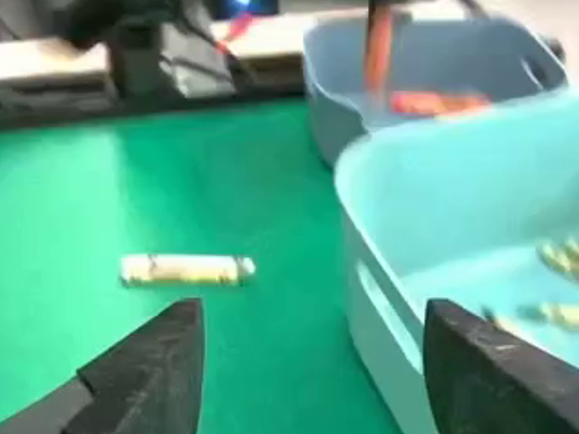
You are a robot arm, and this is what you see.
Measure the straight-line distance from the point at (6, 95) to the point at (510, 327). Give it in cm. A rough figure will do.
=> It's about 46cm.
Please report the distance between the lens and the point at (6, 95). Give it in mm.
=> Close to 530mm.
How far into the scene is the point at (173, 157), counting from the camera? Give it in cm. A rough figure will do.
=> About 51cm.
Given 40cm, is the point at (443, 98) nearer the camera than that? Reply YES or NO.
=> NO.
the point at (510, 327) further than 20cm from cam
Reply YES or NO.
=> YES.
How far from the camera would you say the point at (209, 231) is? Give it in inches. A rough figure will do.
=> Its depth is about 17in.
